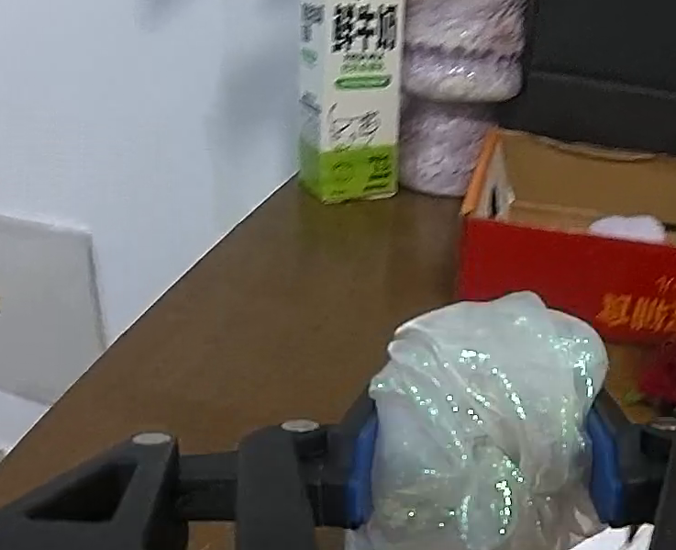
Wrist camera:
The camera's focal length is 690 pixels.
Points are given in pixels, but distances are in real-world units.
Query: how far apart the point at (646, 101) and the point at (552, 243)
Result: about 25.7 centimeters
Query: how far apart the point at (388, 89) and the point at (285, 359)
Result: about 29.5 centimeters
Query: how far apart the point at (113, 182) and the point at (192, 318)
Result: about 52.3 centimeters
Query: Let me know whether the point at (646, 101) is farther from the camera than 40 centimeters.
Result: yes
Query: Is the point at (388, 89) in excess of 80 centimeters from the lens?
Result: no
